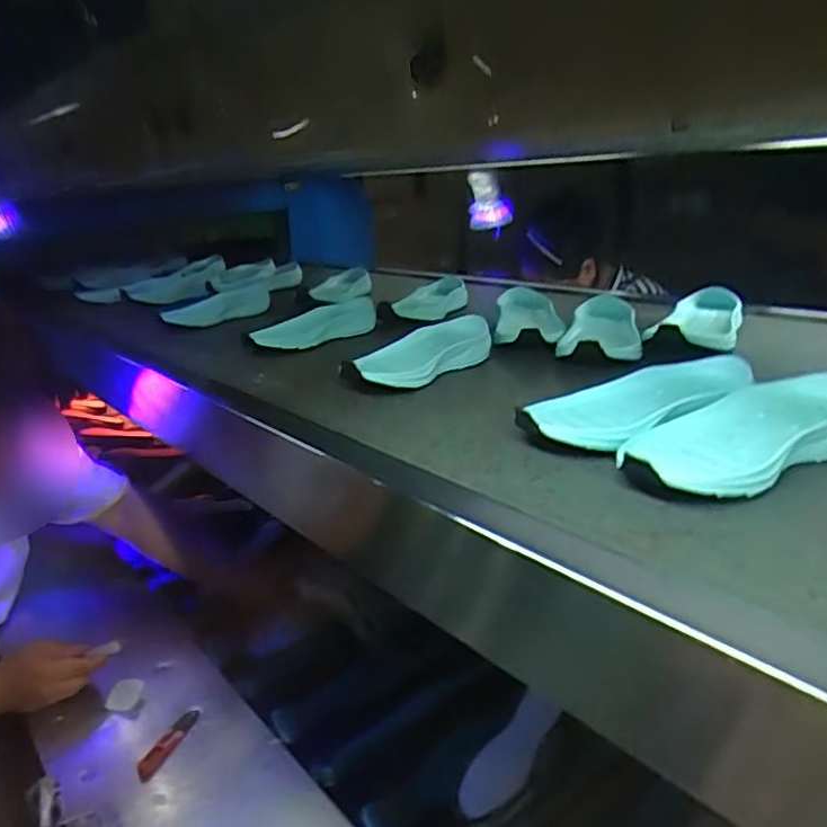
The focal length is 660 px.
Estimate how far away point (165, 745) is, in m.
0.786
